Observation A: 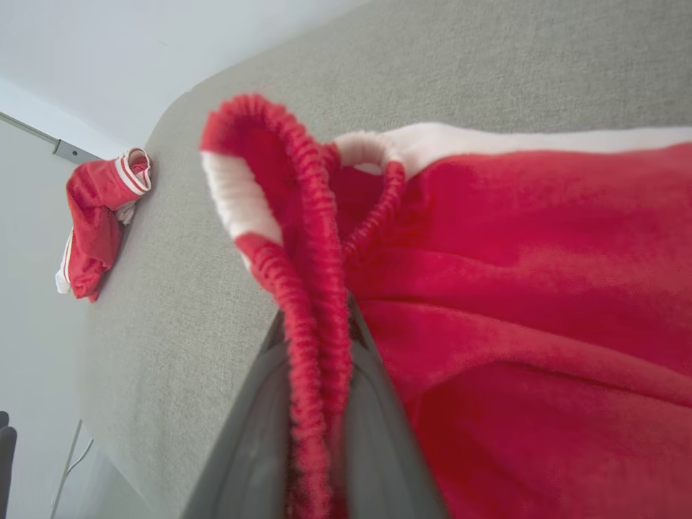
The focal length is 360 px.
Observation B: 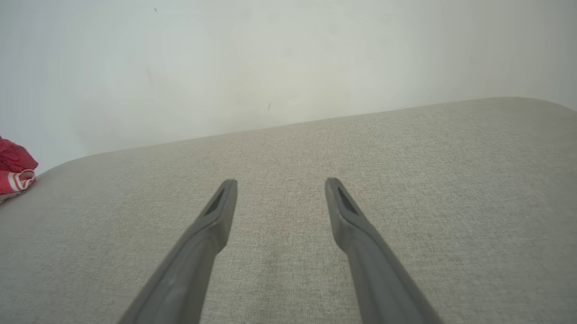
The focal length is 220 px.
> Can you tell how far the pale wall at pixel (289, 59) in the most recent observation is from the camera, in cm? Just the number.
50.5
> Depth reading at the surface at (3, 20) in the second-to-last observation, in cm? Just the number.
61.0
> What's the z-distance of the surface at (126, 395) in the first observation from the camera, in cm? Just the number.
37.6
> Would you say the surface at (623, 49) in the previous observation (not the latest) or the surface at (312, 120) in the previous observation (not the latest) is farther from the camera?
surface at (312, 120) in the previous observation (not the latest)
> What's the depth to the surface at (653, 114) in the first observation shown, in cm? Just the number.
14.3
